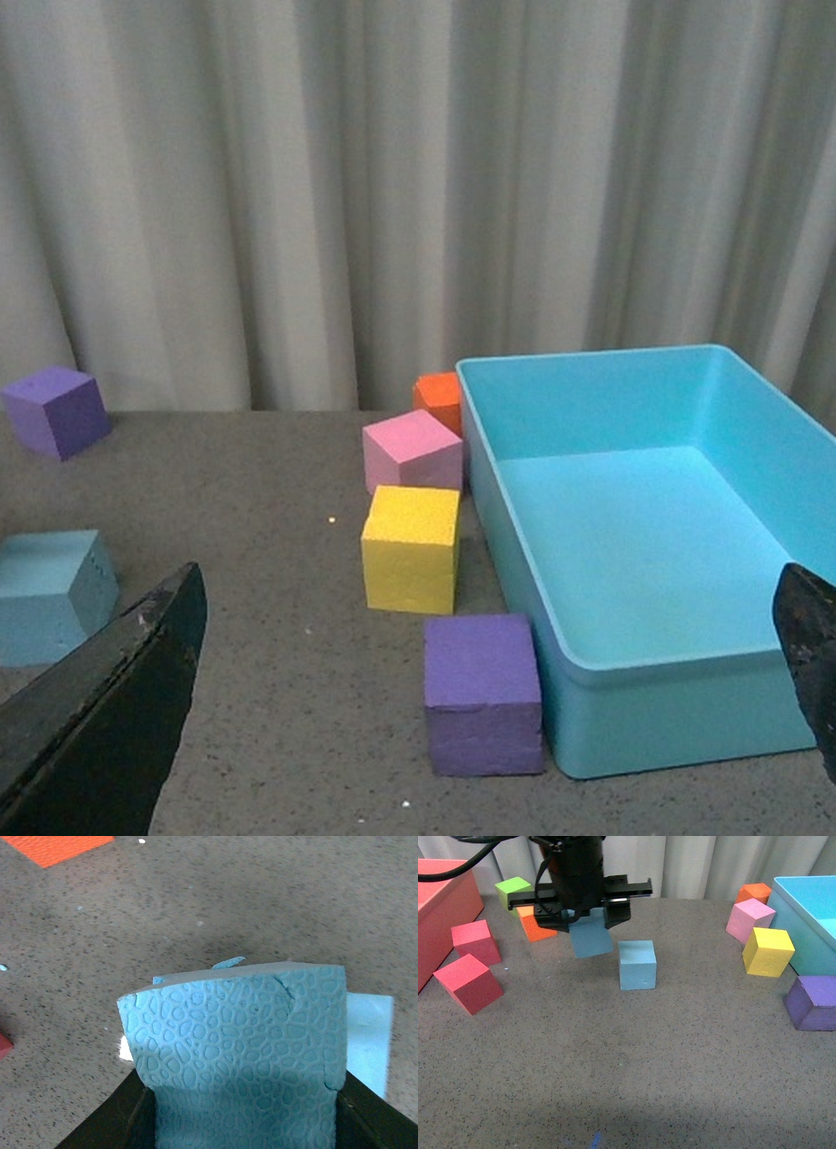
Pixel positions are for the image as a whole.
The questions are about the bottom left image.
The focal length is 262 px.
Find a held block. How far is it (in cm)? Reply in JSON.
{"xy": [242, 1058], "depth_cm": 6.9}
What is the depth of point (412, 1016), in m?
0.207
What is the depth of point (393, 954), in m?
0.206
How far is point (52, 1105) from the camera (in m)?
0.196
